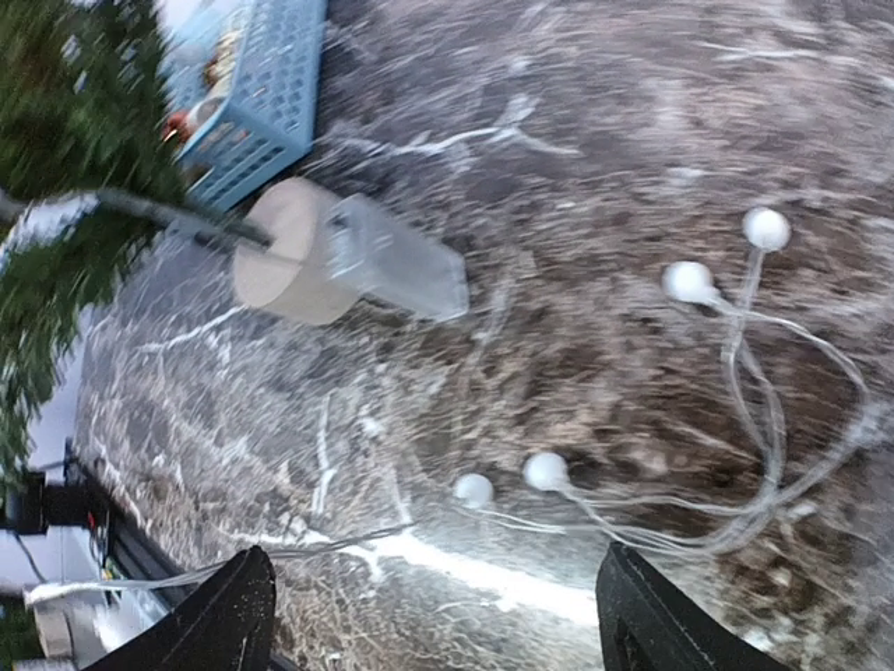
With x increasing to the right across the image, is the x-coordinate of the white bulb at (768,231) less than that of the tree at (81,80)?
no
Assuming the lens faces north, is the white bulb east or west of the tree?
east
